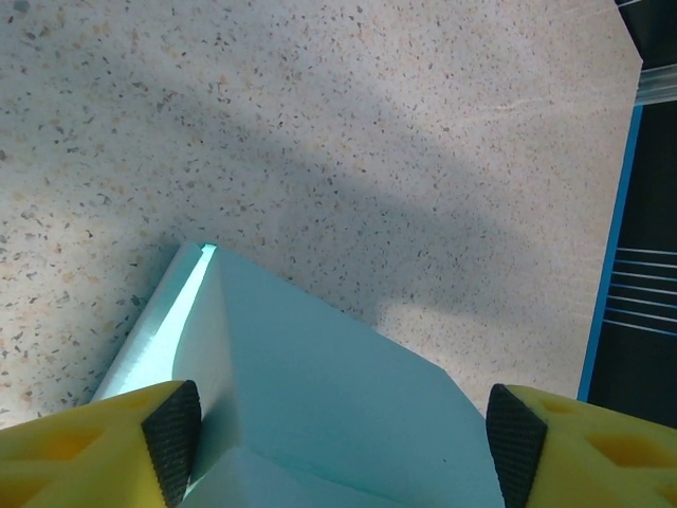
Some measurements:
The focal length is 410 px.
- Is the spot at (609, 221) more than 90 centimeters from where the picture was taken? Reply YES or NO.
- NO
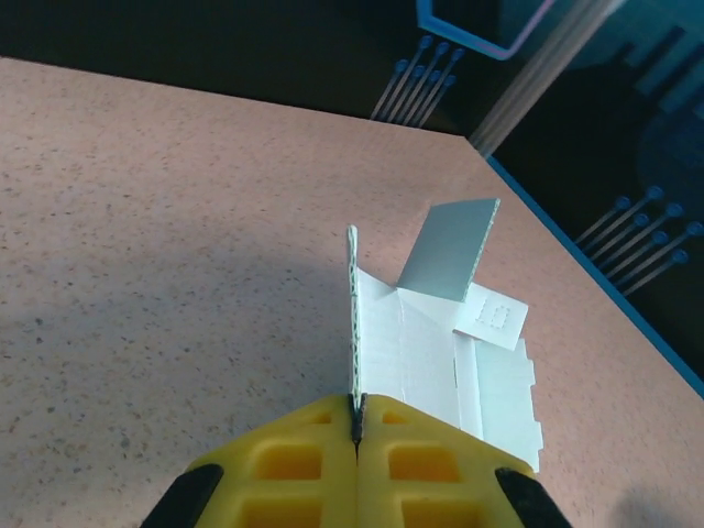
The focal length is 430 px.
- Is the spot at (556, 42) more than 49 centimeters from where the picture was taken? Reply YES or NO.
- YES
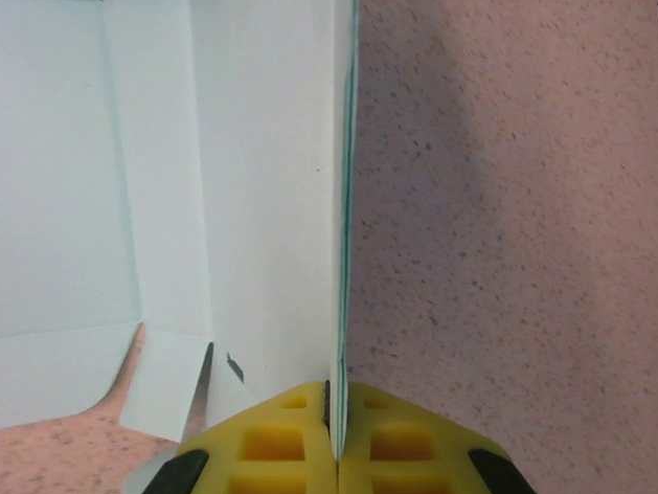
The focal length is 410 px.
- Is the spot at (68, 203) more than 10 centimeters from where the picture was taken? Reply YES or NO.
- YES
